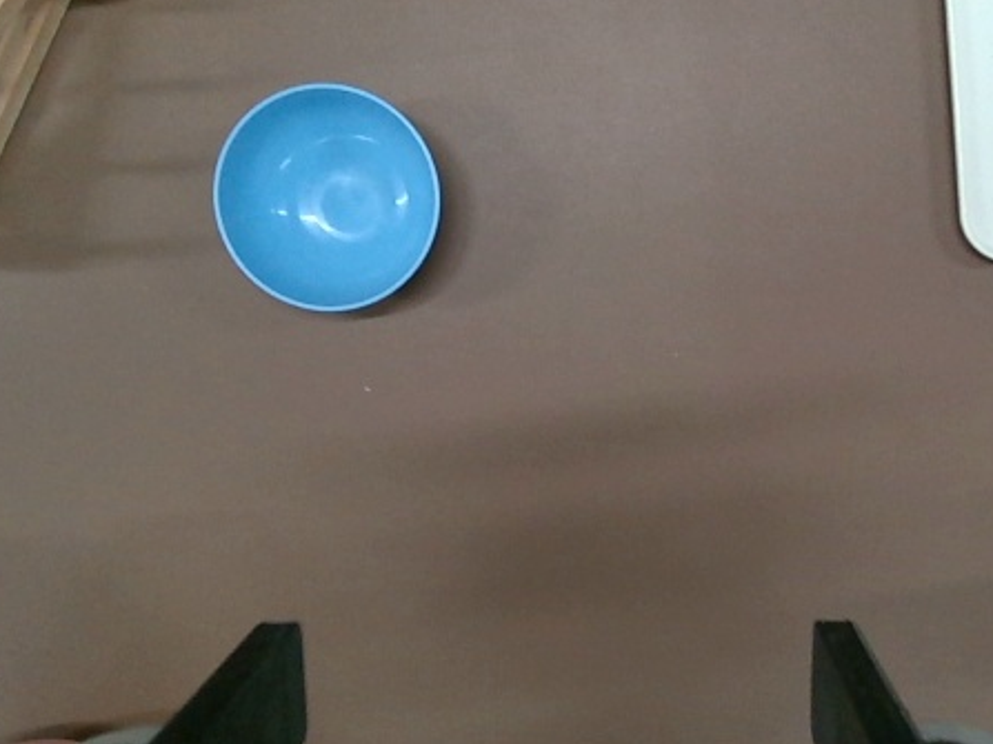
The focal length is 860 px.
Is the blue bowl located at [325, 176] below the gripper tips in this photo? No.
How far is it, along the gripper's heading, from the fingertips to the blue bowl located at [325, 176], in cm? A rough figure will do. Approx. 39 cm.
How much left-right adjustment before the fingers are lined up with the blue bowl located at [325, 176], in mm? That's 175 mm left.
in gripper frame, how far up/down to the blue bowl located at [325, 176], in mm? Go 116 mm up.
